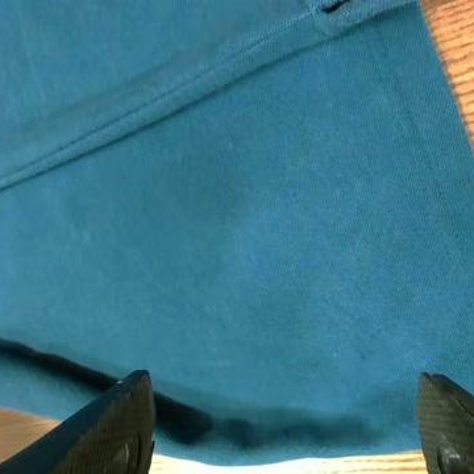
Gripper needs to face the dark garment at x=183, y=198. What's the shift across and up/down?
56 millimetres to the left; 0 millimetres up

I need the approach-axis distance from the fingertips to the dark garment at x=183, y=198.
about 128 millimetres

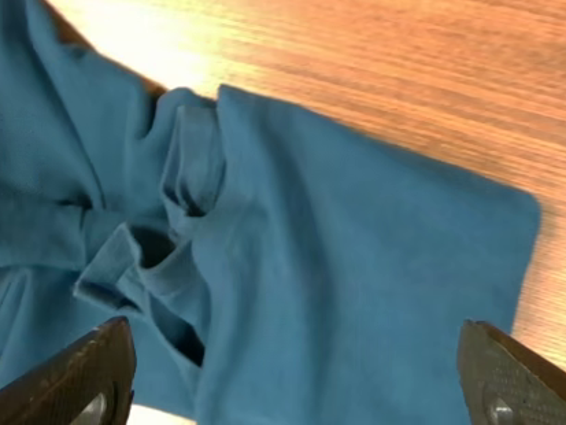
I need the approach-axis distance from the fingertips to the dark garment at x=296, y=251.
about 144 millimetres

